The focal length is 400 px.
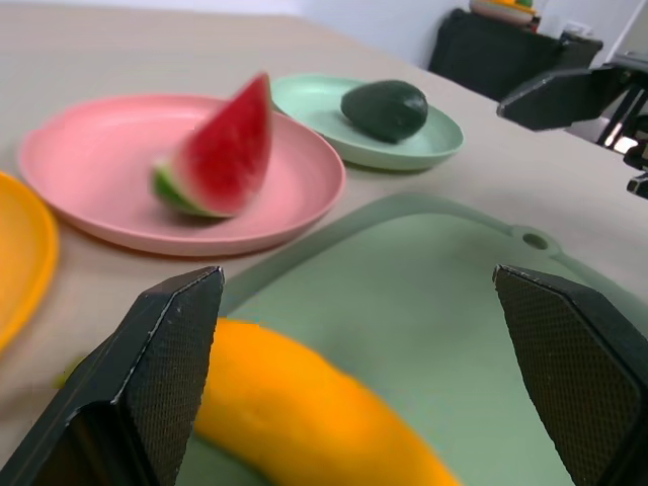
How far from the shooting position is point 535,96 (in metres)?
0.19

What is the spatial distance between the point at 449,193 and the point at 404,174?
42 millimetres

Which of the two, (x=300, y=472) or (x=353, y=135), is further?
(x=353, y=135)

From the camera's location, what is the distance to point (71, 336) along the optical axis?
162 millimetres

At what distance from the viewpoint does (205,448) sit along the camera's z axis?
0.13 meters

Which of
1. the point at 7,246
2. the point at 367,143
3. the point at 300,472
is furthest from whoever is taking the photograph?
the point at 367,143

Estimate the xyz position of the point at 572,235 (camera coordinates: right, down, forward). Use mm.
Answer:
(204, -8, 323)

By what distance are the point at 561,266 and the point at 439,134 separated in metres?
0.20

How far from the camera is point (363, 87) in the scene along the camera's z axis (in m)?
0.39

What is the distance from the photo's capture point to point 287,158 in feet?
1.04

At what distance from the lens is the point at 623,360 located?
60 millimetres

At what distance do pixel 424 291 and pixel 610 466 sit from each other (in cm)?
16.5

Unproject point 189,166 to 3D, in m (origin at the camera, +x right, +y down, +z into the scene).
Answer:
(-0.071, -0.042, 0.210)

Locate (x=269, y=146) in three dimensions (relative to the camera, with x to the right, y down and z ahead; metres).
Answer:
(-0.036, -0.066, 0.265)

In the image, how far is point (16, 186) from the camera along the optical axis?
0.688ft

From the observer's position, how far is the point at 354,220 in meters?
0.27

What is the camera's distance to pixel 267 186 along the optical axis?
28.4cm

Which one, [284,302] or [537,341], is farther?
[284,302]

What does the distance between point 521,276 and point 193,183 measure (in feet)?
0.57

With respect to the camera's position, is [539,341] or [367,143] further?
[367,143]

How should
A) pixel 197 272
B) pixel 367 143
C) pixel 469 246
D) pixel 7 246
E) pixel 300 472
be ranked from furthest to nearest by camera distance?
pixel 367 143, pixel 469 246, pixel 7 246, pixel 300 472, pixel 197 272

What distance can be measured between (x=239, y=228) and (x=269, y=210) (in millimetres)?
30

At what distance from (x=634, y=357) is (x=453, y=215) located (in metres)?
0.26
